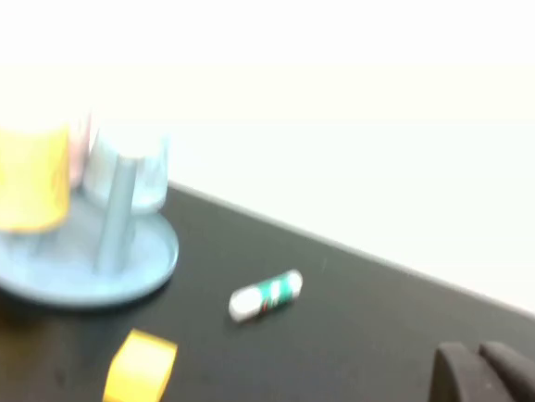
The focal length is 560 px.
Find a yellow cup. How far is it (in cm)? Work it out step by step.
Pixel: (17, 174)
Edge pixels: (13, 232), (25, 127)
Span in the image = √((25 - 13)² + (232 - 127)²) = 106 px
Physical span ≈ 7.5 cm
Distance = focal length × physical span / span in the image = 560 × 7.5 / 106 = 39.6 cm
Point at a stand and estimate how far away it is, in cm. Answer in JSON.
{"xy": [143, 270], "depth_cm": 47.3}
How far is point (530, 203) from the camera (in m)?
0.571
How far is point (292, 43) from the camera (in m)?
0.563
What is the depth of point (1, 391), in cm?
34.3
